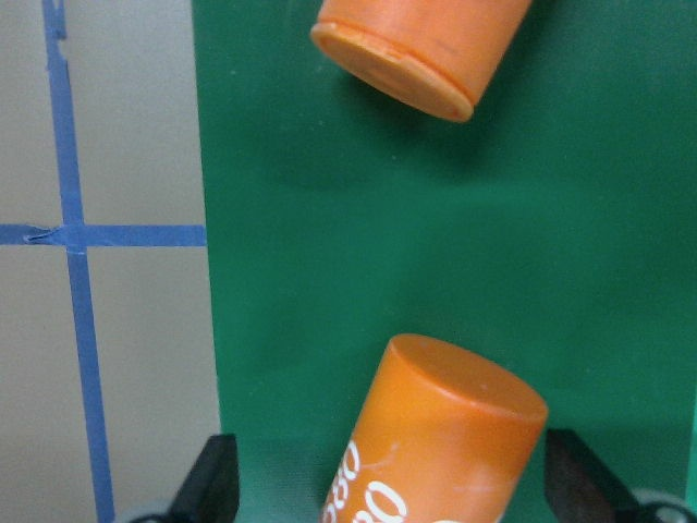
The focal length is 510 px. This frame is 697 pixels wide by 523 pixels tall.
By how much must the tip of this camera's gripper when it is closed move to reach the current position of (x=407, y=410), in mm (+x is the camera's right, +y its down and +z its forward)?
(3, -20, -33)

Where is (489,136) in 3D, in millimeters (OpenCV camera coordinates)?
(41, -37, 149)

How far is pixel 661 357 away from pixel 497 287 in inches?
2.12

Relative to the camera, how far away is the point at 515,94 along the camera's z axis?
0.146 metres

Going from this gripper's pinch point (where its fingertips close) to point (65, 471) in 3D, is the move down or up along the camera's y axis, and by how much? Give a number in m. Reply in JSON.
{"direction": "down", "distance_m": 0.050}

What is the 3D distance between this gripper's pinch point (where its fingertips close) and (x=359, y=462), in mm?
25

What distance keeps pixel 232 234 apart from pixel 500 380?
9.1cm

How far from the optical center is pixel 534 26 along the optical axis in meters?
0.143

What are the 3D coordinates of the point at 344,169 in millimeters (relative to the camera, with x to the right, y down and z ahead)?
(-2, -28, 154)

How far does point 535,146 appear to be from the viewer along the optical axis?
148 millimetres

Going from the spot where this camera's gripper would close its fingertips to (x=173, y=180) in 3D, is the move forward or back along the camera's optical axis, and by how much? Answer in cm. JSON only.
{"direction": "forward", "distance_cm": 6.9}

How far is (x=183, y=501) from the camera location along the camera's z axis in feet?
0.366

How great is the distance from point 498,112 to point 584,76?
2.6 cm

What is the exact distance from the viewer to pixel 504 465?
125mm

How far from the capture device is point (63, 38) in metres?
0.224

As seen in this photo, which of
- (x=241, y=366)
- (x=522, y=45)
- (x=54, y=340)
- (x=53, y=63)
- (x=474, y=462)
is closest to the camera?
(x=474, y=462)

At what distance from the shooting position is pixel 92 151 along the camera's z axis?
0.231 meters

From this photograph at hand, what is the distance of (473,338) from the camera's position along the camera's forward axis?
0.518 ft

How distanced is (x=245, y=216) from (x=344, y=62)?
0.181ft

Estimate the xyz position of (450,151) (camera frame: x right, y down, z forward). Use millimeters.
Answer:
(30, -32, 150)

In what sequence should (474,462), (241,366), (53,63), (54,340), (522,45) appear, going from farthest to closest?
(54,340)
(53,63)
(241,366)
(522,45)
(474,462)

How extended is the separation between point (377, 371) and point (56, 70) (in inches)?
7.88

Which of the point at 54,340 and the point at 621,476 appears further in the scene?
the point at 54,340

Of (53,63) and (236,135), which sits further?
(53,63)

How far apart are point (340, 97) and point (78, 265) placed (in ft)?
0.534

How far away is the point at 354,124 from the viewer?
0.499 feet

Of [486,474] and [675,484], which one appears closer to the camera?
[486,474]
